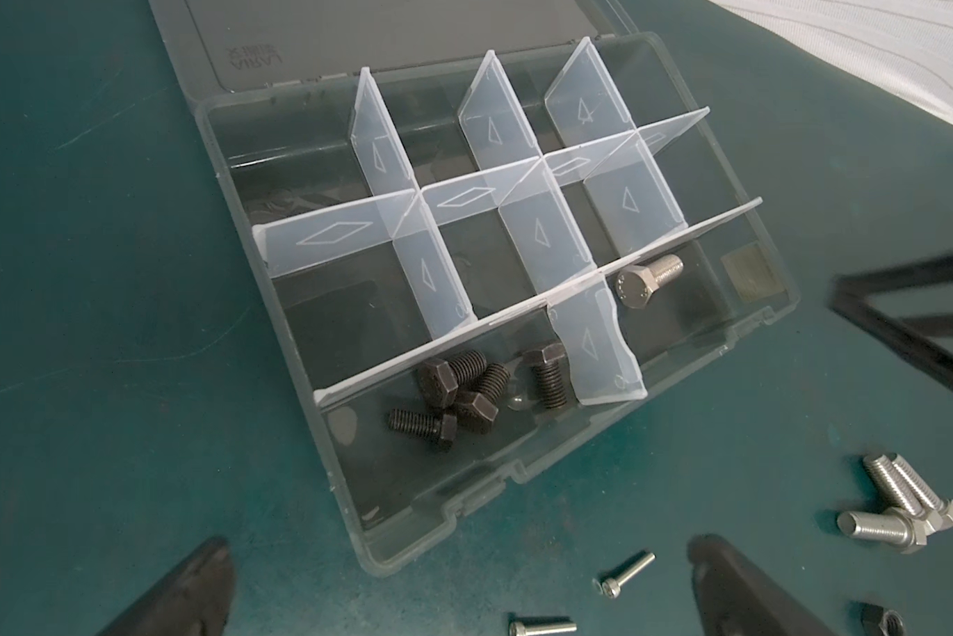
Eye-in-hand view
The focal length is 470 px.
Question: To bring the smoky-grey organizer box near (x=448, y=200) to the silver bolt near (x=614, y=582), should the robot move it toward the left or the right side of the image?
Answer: Right.

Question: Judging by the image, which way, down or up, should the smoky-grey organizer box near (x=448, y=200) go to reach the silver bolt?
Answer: Down.

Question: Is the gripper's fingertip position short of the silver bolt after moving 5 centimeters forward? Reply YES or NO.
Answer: YES.

